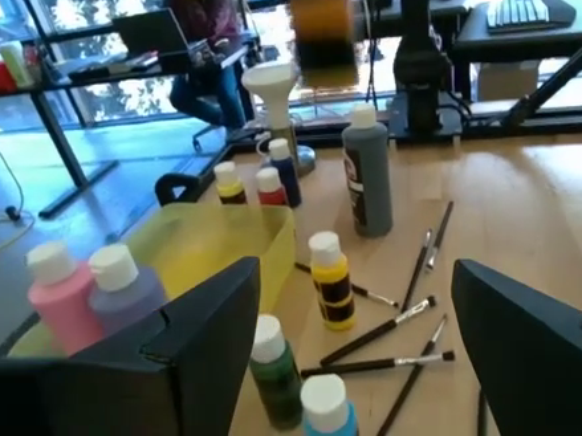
Measured across, the yellow bottle seen at (x=330, y=272) comes to 3.1 centimeters.
In the real scene, the yellow bottle seen at (x=330, y=272) and the small blue bottle seen at (x=280, y=151) are separated by 25.7 centimeters, point to point.
